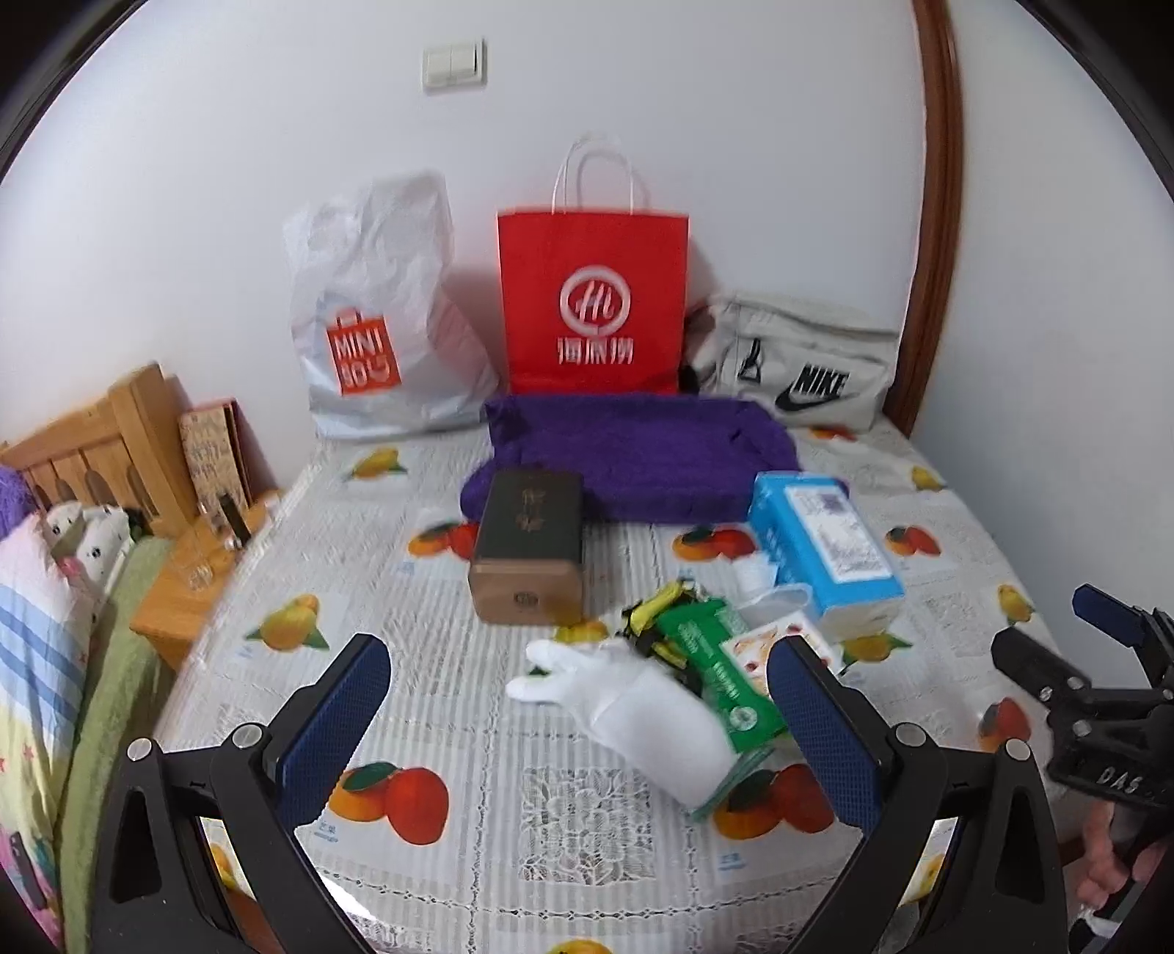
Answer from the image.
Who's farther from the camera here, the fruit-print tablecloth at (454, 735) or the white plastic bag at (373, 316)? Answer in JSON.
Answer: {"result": "white plastic bag"}
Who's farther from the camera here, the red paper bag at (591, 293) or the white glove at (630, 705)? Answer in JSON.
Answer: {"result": "red paper bag"}
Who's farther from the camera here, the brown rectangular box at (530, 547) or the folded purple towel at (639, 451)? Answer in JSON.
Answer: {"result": "folded purple towel"}
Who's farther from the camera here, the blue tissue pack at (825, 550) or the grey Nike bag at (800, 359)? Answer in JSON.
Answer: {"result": "grey Nike bag"}
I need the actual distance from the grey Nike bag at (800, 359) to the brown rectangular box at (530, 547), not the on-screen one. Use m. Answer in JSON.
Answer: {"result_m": 0.459}
